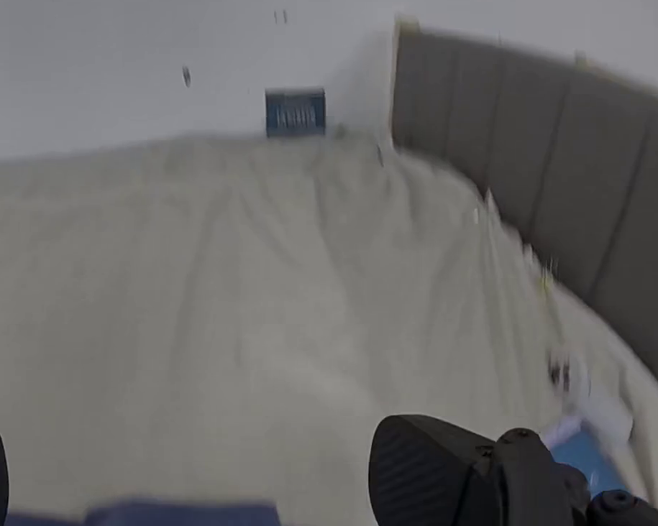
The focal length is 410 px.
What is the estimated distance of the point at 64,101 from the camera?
919mm

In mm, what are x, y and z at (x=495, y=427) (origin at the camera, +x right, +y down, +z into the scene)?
(177, 162, 384)

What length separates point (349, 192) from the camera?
2.487 ft

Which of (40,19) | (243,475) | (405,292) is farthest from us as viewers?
(40,19)

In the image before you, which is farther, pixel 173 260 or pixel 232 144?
pixel 232 144

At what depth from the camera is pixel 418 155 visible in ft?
3.026

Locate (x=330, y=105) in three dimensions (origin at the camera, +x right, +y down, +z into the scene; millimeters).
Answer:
(22, -459, 1165)

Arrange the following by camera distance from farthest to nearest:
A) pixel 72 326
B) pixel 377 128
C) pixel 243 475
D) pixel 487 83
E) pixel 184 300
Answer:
pixel 377 128, pixel 487 83, pixel 184 300, pixel 72 326, pixel 243 475

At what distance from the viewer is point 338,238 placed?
62.2 centimetres

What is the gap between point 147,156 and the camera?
2.971 feet

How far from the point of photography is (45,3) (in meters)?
0.756

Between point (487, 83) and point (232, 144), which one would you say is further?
point (232, 144)

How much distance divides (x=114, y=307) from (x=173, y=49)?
82.1cm

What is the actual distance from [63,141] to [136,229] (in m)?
0.659

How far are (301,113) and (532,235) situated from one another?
2.537 feet

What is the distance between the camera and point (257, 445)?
34.6 cm

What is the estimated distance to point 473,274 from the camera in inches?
22.24

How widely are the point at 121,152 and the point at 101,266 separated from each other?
55.9 centimetres

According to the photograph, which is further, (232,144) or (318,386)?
(232,144)

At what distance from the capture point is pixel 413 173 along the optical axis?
83.8cm

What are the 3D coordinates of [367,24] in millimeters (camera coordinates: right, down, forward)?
(153, -670, 1063)

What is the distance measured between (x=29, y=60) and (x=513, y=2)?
60.22 inches

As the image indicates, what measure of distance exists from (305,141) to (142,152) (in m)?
0.429
